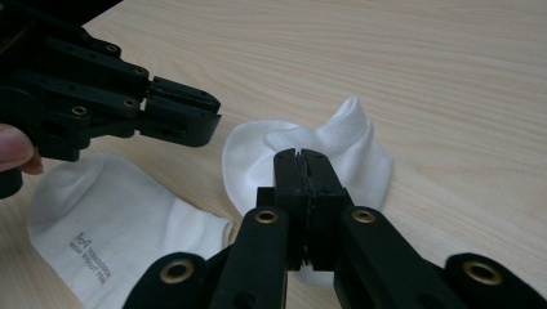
Question: The ribbed cuff at pixel [345, 131] from the spot at pixel [268, 246], distance (inches)?
Answer: 3.6 inches

Question: How far back from the lens is the ribbed cuff at pixel [345, 131] (inches)?
Answer: 5.4 inches

Question: What distance is the spot at pixel [268, 246] from the camera at (inches)?
Answer: 2.4 inches

Question: i need the depth for the spot at pixel [40, 259]
Give it in inches.
Answer: 7.4 inches

Question: Depth estimate for the spot at pixel [485, 251], please. Give it in inches.
Answer: 5.5 inches

Question: Report the point-to-point distance between the spot at pixel [276, 46] and the spot at pixel [485, 251]. Give it in inches.
Answer: 9.4 inches

